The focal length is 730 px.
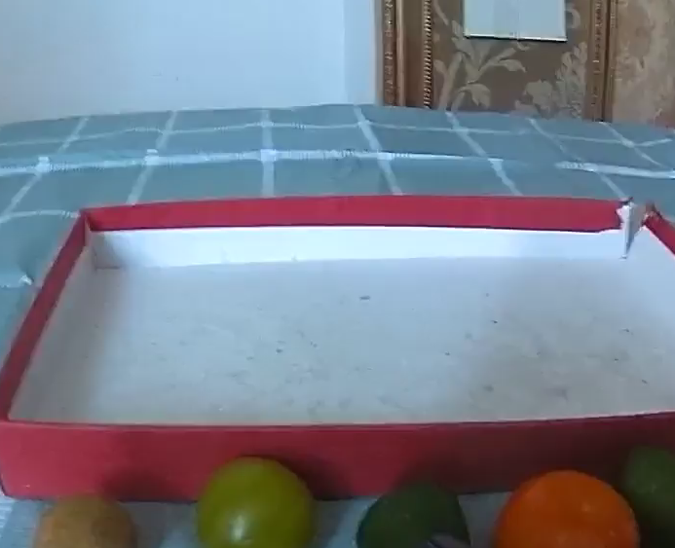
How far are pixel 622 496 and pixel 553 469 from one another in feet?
0.084

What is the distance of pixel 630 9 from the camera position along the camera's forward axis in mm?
1094

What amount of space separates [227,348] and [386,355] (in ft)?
0.227

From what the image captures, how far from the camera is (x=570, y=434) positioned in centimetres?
22.2

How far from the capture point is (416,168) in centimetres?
53.9

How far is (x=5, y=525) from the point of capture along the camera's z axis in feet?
0.687

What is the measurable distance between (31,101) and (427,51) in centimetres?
51.7

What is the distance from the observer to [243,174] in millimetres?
519

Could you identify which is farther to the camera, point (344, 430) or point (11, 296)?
point (11, 296)

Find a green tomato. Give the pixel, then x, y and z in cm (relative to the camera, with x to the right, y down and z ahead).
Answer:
(254, 518), at (-2.1, 6.7, 19.0)

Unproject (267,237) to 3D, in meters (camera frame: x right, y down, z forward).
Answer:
(-0.037, -0.020, 0.381)

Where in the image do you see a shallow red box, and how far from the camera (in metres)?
(160, 457), 0.209 metres

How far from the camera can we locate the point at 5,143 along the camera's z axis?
0.575 metres

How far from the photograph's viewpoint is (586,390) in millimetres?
304

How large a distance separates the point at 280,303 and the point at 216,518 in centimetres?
16.5

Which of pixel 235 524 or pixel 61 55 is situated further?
pixel 61 55

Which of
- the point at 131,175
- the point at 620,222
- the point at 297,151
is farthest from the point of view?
the point at 297,151

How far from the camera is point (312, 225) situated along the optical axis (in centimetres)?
38.5

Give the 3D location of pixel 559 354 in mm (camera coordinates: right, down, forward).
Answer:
(105, 35, 327)
